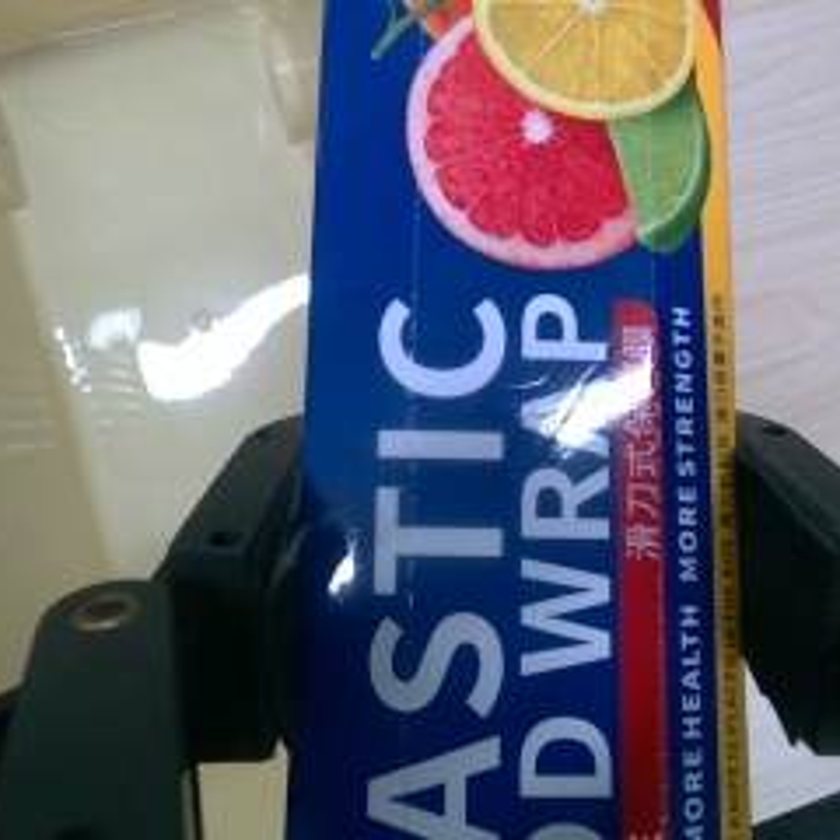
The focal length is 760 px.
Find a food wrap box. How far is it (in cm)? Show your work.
Position in the image: (519, 691)
Endpoints: (306, 420), (733, 420)
Size in the image = 733 - 306 = 427 px
True size ≈ 5.0 cm
Depth = focal length * true size / size in the image = 760 * 5.0 / 427 = 8.9 cm
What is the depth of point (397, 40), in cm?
9.6
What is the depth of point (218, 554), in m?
0.070
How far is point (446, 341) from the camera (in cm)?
9.0
